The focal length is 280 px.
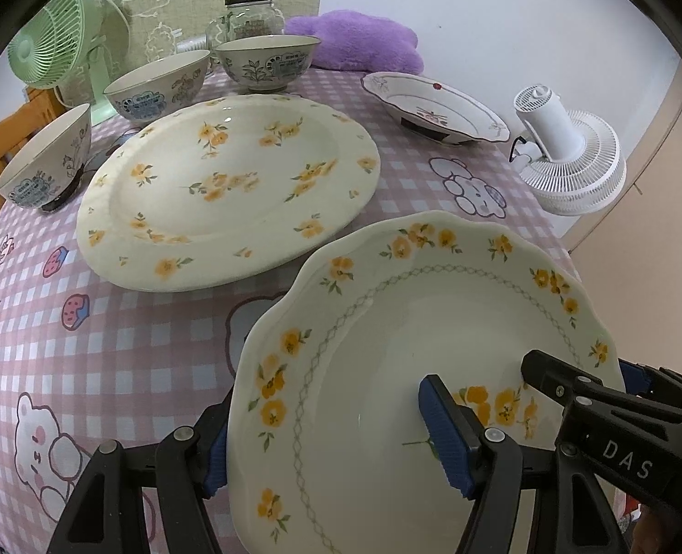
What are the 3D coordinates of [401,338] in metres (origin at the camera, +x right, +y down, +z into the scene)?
(0.028, 0.029, 0.127)

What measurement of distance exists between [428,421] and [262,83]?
0.34m

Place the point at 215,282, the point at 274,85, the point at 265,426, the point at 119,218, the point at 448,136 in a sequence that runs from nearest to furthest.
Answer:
the point at 265,426
the point at 215,282
the point at 119,218
the point at 448,136
the point at 274,85

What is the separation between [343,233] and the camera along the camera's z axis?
0.543ft

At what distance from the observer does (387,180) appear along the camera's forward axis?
204 millimetres

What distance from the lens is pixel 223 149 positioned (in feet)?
0.65

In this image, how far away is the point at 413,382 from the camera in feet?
0.39

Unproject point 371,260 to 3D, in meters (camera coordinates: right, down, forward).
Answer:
(0.014, -0.008, 0.127)

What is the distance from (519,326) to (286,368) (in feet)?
0.42

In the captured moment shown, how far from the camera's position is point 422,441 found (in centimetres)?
10.5

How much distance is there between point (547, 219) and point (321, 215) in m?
0.23

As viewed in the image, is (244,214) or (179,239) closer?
(179,239)

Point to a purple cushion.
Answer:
[354,38]

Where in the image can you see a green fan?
[56, 38]

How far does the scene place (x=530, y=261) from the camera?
0.454 ft

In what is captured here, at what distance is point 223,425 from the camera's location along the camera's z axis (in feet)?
0.24

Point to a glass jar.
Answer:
(249,17)

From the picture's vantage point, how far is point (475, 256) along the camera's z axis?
143mm

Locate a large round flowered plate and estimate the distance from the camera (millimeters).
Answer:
[226, 189], 173 millimeters

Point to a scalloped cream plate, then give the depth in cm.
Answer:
(382, 314), 12.8 cm

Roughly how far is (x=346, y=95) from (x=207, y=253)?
0.28 metres

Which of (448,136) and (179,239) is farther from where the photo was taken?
(448,136)
